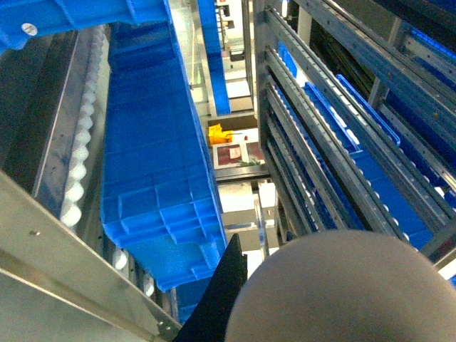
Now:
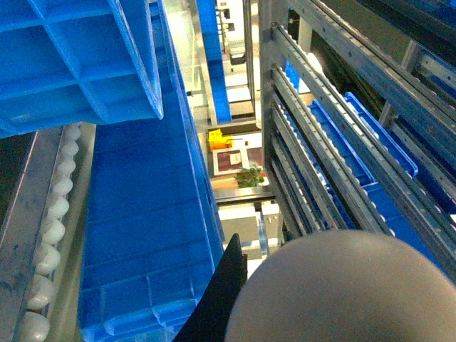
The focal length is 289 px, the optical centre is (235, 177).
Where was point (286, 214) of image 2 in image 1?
[281, 190]
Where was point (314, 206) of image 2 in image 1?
[305, 176]
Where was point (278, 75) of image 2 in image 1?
[271, 56]
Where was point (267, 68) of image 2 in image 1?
[261, 50]
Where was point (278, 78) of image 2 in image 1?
[271, 58]
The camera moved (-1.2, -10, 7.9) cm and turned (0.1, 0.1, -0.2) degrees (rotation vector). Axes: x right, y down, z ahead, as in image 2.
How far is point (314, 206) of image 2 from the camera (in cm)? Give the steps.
Same point in image 1: (305, 176)
Lens distortion: small
Corrected for the turn = (305, 176) rotated by (-0.1, -0.1, 0.2) degrees = (304, 177)
Parallax in y = 177 - 206 = -29 px
Pixels from centre = 177 - 177 = 0 px
Depth = (focal length × move down - pixels from centre × move ahead) / parallax = (289 × (-10) - 0 × 7.9) / (-29) = (-2890 - 0) / (-29) = -2890 / (-29) = 99.7 cm
